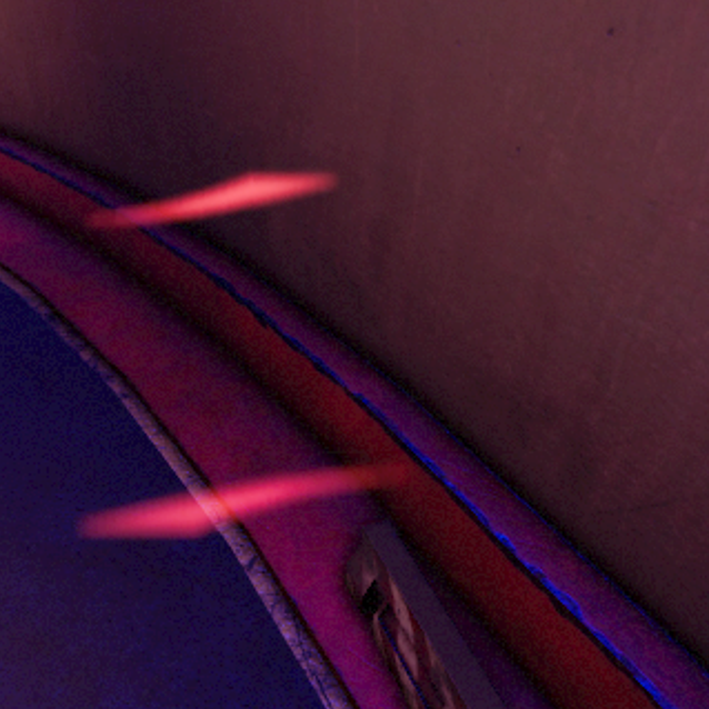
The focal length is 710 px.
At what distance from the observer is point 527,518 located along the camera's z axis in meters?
7.50

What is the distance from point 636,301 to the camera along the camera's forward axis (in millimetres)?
5855

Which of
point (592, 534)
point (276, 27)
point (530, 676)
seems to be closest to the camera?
point (592, 534)

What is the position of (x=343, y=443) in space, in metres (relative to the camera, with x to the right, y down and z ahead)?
(-0.22, 1.14, 9.41)

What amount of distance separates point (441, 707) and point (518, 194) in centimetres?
459

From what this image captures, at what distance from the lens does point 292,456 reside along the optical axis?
31.7 feet

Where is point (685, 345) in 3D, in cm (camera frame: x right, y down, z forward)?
(230, -8, 564)

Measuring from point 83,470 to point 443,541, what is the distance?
4.76 metres

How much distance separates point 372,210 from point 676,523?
4.27m

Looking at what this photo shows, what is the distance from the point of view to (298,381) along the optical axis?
32.1ft

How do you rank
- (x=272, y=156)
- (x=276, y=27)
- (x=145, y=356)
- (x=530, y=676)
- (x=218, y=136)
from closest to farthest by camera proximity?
(x=530, y=676)
(x=276, y=27)
(x=272, y=156)
(x=218, y=136)
(x=145, y=356)

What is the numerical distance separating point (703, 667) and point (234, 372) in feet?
22.6

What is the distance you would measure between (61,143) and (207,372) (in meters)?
6.85

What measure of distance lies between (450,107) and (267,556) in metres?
5.25

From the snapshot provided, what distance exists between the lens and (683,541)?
622 centimetres

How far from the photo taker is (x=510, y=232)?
670 centimetres

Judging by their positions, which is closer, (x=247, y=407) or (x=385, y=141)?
(x=385, y=141)

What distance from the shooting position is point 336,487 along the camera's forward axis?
928 cm

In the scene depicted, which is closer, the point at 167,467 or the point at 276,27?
the point at 276,27

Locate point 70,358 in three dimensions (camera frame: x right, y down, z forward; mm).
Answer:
(-4737, 70, 11140)

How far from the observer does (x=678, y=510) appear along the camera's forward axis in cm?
616

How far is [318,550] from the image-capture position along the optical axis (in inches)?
334

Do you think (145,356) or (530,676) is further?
(145,356)
